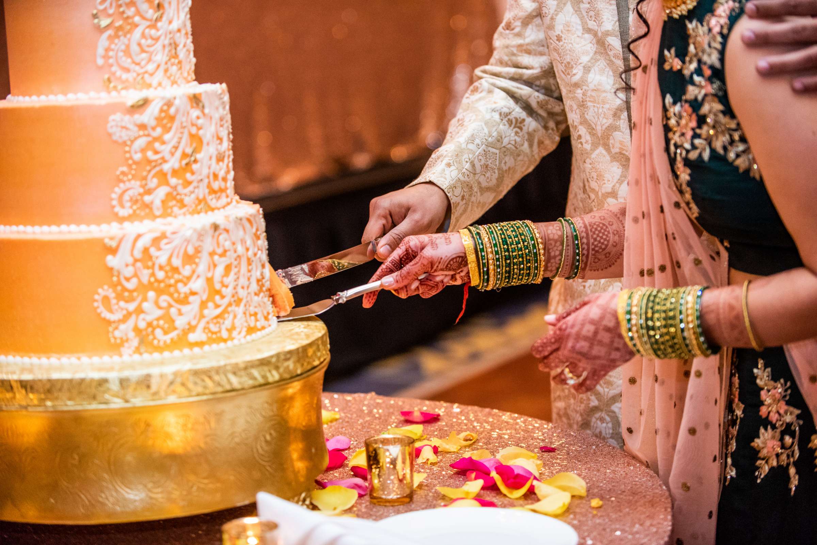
What distance is the gold votive candle holder at x=390, y=469 from the camera at? Answer in meters. A rough figure will do. Answer: The depth is 1.3 metres.
Of the two, the cake knife at x=335, y=300 and the gold bracelet at x=747, y=317, which is closest to the camera? Answer: The gold bracelet, by the look of it.
Say the depth of point x=106, y=97. Answer in meters. A rough figure will do. Answer: It's about 1.2 metres away.
Compute the norm of the vector from the gold votive candle holder at x=390, y=469 to the gold bracelet at x=747, y=317. Answer in meters. A rough figure will do. Answer: roughly 0.4 metres
For the log: distance between point x=28, y=43 and the cake knife at x=335, y=300? Answer in meters. A rough figure will do. Answer: About 0.4 metres apart.
Would you say point x=28, y=43 sits under 3 metres away from the camera? Answer: Yes
Can you tell how far point x=195, y=221 is from the camera? Answer in meters. A rough figure will do. Answer: 1.3 metres from the camera.
How far from point x=220, y=252 is point x=106, y=97? Answer in meters. A rough figure will do. Answer: About 0.2 metres.
